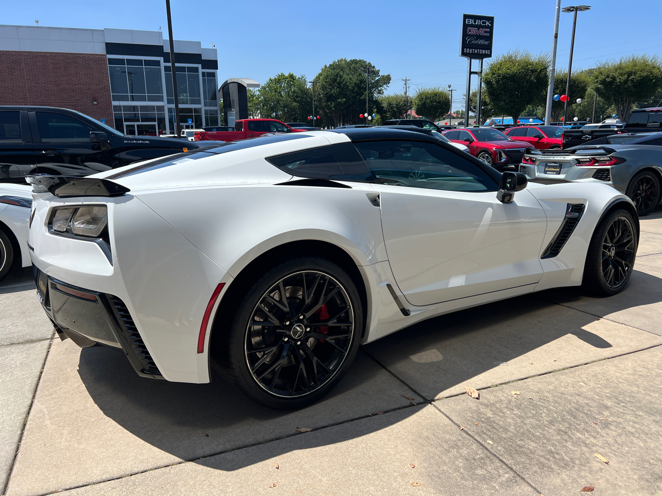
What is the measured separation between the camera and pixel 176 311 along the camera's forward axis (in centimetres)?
209

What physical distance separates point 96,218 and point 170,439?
43.9 inches

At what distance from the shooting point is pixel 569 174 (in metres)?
6.57

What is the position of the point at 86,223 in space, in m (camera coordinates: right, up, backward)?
(-1.16, 0.12, -2.24)

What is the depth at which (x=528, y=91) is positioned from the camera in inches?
1622

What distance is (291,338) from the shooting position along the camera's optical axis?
2410 mm

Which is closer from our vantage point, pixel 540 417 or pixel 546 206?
pixel 540 417

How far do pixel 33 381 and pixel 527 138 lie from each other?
21320 mm

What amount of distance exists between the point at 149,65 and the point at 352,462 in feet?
155

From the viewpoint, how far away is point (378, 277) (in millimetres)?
2643

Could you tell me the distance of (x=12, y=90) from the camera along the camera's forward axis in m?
39.1

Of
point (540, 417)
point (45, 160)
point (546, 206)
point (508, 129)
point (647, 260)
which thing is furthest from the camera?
point (508, 129)

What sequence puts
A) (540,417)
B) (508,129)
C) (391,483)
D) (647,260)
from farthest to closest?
(508,129)
(647,260)
(540,417)
(391,483)

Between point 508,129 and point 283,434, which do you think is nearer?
point 283,434

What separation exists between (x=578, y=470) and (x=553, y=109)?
67.4 metres

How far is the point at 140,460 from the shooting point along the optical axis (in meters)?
2.13

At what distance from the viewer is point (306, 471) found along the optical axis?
2.05 meters

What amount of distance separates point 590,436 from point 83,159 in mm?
7736

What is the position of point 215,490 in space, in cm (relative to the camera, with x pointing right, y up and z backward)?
(-48, -100, -194)

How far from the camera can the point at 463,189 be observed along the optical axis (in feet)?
10.4

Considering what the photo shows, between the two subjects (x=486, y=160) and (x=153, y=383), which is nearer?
(x=153, y=383)

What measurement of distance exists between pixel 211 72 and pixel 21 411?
173ft

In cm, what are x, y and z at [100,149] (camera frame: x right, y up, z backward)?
(-371, 159, -761)
